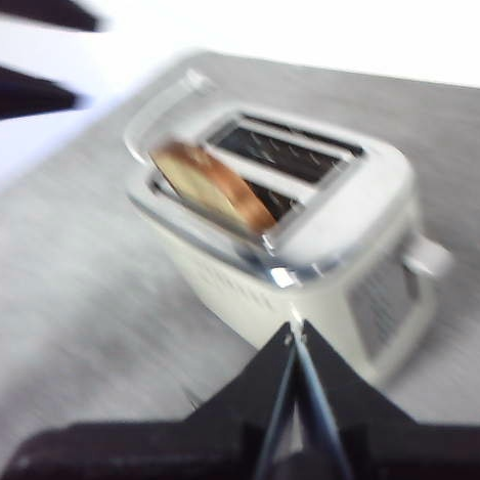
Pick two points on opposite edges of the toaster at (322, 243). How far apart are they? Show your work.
True size ≈ 28.2 cm
Opposite edges: (134, 175), (434, 285)
Size in pixels = √((434 − 134)² + (285 − 175)²) = 320 px
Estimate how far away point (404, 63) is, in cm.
72.0
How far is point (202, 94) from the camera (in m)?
0.915
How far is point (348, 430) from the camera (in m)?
0.071
